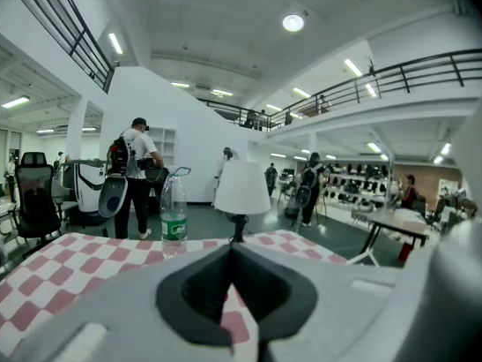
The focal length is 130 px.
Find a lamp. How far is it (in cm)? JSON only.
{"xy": [241, 194], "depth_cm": 41.1}
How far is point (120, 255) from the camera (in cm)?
35.6
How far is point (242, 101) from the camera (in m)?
6.649
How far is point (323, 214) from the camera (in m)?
3.094
